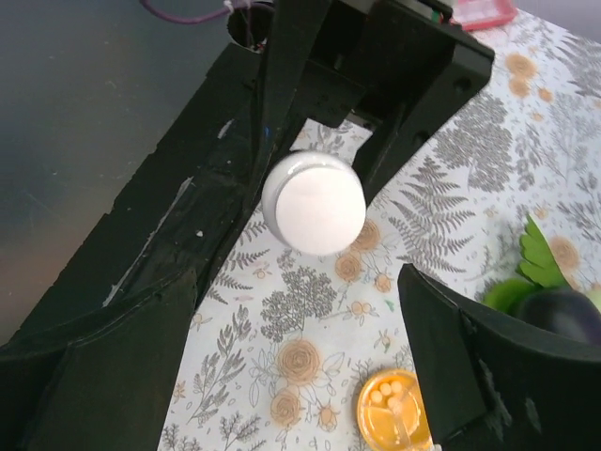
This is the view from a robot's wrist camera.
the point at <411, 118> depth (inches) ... 7.2
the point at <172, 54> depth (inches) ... 17.9
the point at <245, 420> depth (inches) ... 12.7
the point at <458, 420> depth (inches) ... 3.7
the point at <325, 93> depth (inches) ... 8.6
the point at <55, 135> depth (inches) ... 15.7
